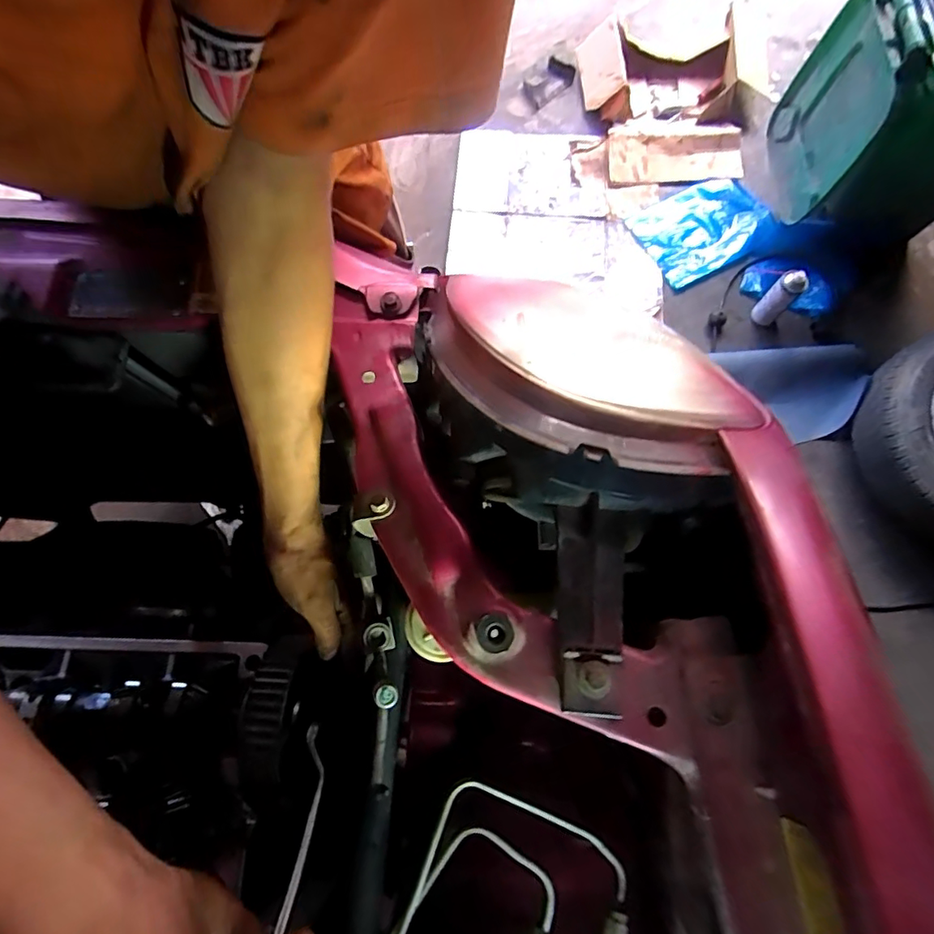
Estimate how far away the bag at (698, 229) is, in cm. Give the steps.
Edges: (650, 257), (756, 198)
Real size ≈ 35.6 cm
Size in pixels = sqrt((756 - 650)^2 + (257 - 198)^2) = 121 px
Focal length ≈ 520 px
Distance from the camera = focal length * real size / size in pixels = 520 * 35.6 / 121 = 153.0 cm
